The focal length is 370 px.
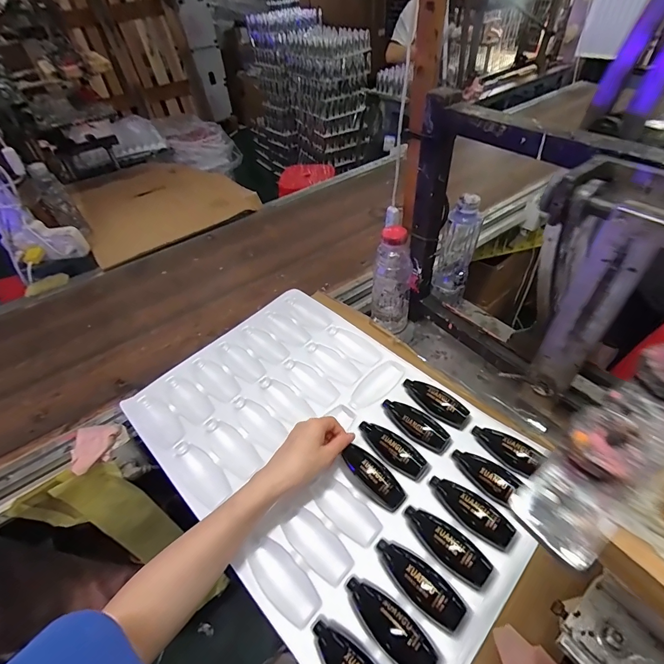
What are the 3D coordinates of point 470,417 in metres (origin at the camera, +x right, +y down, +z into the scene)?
(0.195, 0.120, 0.522)

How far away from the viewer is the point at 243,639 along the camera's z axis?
115.2 cm

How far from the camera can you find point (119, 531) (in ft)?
2.41

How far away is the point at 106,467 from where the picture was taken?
63.2 centimetres

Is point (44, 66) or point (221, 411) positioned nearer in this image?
point (221, 411)

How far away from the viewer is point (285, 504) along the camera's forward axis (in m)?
0.47

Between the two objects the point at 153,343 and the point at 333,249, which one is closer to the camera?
the point at 153,343

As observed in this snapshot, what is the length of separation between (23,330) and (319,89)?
1.99 metres

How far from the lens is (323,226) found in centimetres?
107.4

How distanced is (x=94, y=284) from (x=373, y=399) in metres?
0.82

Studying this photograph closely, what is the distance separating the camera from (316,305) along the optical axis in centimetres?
70.9

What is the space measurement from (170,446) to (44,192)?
916mm

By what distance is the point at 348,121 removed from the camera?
227.8 cm

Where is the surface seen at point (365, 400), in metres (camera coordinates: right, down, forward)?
(0.051, 0.104, 0.569)

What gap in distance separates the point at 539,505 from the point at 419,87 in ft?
1.60

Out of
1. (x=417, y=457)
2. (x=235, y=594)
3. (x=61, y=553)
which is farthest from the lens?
(x=235, y=594)

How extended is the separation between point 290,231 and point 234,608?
46.20 inches

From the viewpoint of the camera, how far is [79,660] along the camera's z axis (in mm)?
257

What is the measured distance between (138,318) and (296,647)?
28.28 inches

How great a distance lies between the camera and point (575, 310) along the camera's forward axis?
42.4 centimetres

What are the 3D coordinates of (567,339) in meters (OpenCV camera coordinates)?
(0.283, 0.009, 0.449)

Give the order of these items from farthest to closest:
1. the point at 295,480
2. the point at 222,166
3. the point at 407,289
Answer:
the point at 222,166 > the point at 407,289 > the point at 295,480

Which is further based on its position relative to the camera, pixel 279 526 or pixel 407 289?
pixel 407 289
